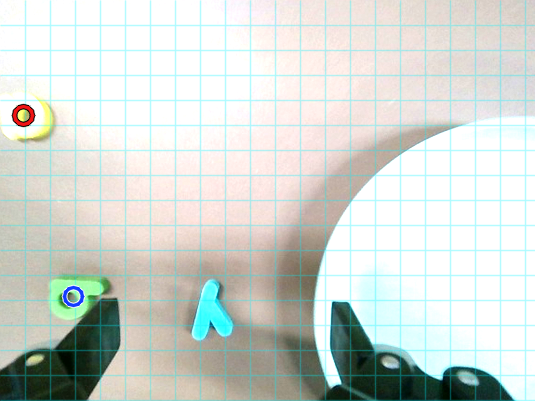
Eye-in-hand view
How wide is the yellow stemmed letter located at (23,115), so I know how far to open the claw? Around 1.1 inches, I'd say.
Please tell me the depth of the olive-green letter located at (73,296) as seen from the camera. Its depth is about 8.6 inches.
